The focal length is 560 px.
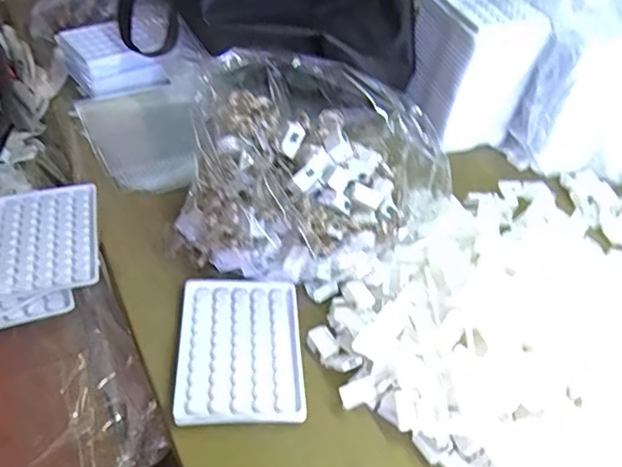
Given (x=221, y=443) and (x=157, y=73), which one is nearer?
(x=221, y=443)

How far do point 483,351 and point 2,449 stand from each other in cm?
36.5

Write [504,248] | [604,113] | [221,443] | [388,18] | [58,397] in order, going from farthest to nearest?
[388,18]
[604,113]
[504,248]
[58,397]
[221,443]

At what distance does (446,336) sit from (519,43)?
0.351 meters

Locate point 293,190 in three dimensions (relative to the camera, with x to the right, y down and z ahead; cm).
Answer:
(-1.5, -3.5, 45.9)

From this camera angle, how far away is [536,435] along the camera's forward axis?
39.4cm

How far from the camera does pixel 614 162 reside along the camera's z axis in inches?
25.59

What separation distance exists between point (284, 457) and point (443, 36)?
485 mm

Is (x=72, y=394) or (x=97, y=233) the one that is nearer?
(x=72, y=394)

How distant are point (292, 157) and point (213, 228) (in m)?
0.090

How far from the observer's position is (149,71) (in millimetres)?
689

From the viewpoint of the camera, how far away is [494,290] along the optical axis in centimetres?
47.3

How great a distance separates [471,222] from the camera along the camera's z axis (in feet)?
1.723

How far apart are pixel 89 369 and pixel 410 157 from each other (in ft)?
1.121

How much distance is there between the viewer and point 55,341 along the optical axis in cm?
48.0

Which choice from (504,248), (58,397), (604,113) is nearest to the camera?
(58,397)

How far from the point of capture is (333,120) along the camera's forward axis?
19.32 inches

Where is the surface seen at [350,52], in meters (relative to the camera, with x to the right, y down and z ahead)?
(0.044, -0.203, 0.628)

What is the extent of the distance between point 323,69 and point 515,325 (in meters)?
0.267

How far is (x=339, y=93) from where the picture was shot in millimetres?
489

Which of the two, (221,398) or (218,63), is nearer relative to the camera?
(221,398)

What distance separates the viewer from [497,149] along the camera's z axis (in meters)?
0.702

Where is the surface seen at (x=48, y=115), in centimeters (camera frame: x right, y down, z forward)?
(-30.7, -13.7, 65.5)
